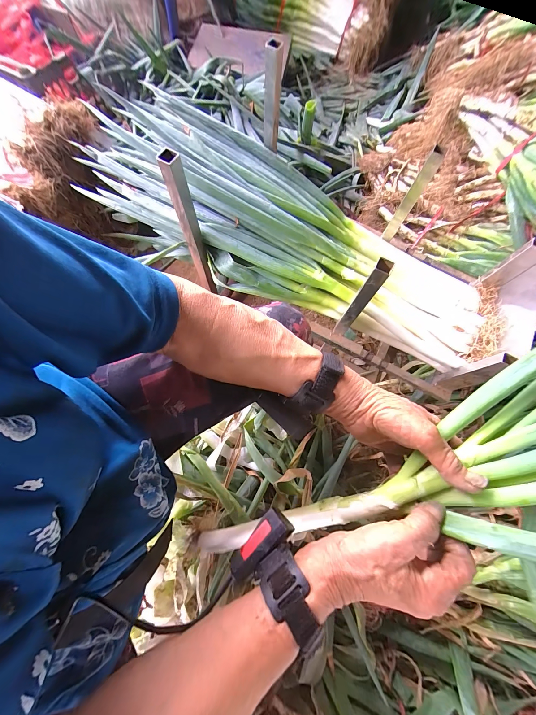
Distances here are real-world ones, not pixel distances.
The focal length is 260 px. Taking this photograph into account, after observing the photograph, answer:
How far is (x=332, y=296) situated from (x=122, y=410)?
429 mm

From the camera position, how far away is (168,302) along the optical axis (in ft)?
0.770

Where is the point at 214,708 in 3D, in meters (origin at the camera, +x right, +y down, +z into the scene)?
(-0.036, 0.234, 0.176)

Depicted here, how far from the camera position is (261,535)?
265 millimetres

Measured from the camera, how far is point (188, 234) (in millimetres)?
506

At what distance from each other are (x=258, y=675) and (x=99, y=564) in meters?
0.172

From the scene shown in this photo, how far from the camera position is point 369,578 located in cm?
20.8

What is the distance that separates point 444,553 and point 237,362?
0.248m

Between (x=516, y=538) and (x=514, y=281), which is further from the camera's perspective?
(x=514, y=281)

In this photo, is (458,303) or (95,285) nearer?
(95,285)

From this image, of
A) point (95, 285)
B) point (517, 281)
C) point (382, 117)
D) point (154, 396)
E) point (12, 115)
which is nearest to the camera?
point (95, 285)

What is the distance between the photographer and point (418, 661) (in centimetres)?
56.0

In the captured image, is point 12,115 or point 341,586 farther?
point 12,115

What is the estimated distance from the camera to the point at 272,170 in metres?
0.589

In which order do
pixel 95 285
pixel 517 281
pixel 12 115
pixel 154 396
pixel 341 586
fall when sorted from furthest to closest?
pixel 12 115 → pixel 517 281 → pixel 154 396 → pixel 341 586 → pixel 95 285

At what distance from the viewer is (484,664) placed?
1.775 feet

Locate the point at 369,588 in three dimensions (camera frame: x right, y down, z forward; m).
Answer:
(0.080, 0.183, 0.209)

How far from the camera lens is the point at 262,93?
30.65 inches

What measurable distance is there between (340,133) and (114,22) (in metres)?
0.868

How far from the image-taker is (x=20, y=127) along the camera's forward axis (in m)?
0.623

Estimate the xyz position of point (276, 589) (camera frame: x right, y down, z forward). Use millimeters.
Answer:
(7, 189, 214)

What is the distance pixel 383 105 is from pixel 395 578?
4.677 ft

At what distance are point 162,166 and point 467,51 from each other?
1377 millimetres
